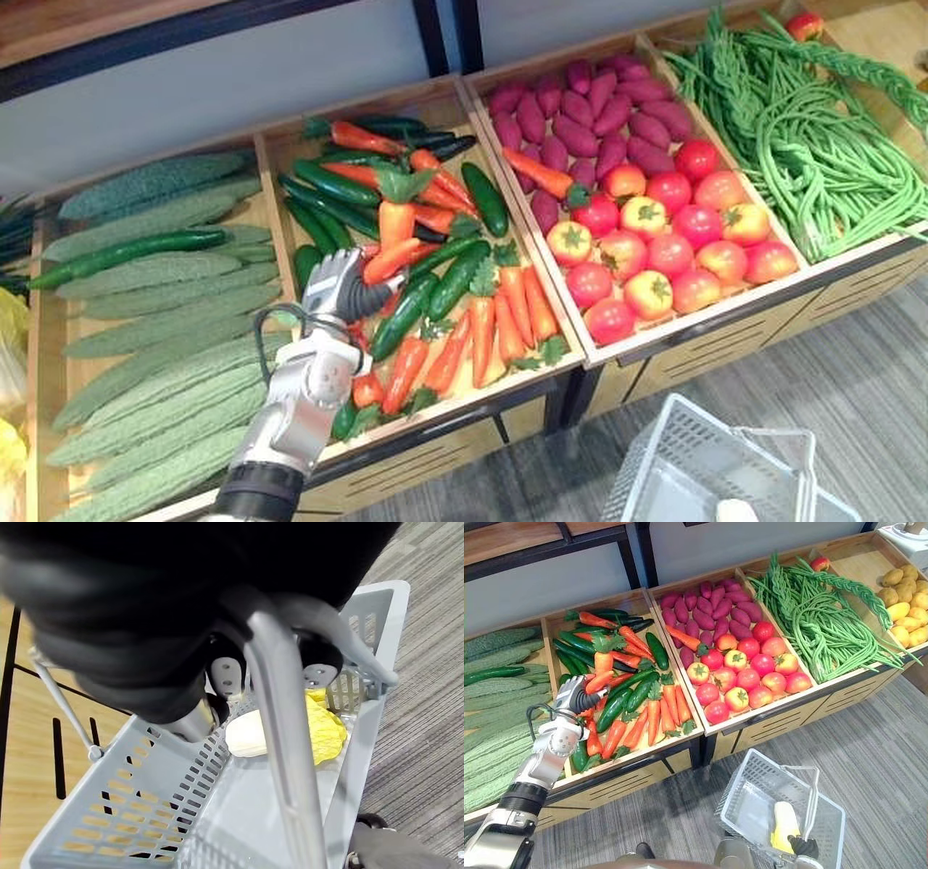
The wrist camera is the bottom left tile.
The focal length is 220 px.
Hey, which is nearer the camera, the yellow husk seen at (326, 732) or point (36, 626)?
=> point (36, 626)
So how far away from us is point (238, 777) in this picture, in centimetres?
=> about 34.6 cm
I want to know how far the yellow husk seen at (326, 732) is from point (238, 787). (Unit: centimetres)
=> about 15.7 cm
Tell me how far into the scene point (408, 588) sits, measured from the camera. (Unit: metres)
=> about 0.193 m
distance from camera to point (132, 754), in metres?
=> about 0.265 m
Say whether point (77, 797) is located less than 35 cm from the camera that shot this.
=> yes
